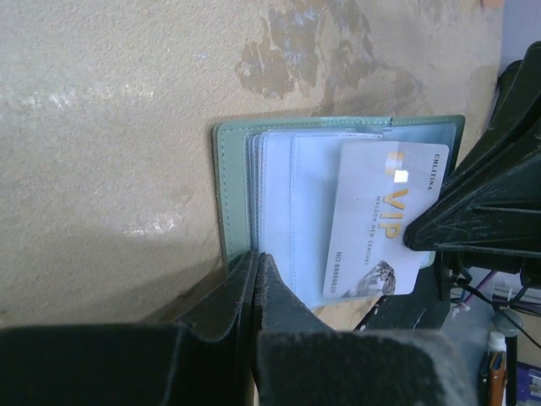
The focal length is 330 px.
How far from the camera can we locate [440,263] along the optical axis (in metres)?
0.358

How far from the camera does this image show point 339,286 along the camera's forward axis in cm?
17.4

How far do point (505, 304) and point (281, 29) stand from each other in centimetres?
74.9

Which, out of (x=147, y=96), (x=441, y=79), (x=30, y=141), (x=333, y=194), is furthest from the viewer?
(x=441, y=79)

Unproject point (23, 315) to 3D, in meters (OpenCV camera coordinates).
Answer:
(-0.071, 0.031, 0.091)

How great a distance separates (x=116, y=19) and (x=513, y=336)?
2.795ft

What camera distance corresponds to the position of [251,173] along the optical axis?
0.452 ft

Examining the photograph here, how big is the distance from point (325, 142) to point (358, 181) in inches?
0.99

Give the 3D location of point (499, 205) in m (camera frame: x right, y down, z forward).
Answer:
(0.110, 0.000, 0.161)

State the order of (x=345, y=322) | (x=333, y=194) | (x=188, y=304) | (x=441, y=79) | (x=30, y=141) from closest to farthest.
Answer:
(x=30, y=141)
(x=188, y=304)
(x=333, y=194)
(x=345, y=322)
(x=441, y=79)

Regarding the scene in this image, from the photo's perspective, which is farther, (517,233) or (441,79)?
(441,79)

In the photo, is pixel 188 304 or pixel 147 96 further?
pixel 188 304

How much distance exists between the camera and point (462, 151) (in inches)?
16.82

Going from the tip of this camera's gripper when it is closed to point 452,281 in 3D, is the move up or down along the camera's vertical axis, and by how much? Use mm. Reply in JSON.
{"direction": "down", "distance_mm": 68}

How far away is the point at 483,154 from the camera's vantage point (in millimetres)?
166

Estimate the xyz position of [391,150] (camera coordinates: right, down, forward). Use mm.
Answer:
(54, -25, 152)

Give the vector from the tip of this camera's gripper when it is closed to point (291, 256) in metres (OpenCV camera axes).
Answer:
(0.015, 0.000, 0.009)

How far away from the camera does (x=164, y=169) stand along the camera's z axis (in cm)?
11.8

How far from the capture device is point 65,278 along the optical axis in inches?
3.86

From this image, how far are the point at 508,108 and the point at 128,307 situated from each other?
0.201 m

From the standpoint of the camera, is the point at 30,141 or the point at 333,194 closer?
the point at 30,141

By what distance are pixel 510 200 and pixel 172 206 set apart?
15.9cm

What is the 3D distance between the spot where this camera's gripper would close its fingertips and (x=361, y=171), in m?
0.063

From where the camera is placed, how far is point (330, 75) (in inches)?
7.41

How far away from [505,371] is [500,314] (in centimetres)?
11.2

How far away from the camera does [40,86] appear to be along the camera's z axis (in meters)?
0.089

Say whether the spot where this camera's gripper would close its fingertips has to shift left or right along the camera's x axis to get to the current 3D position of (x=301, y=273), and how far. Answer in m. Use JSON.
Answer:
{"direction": "right", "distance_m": 0.021}
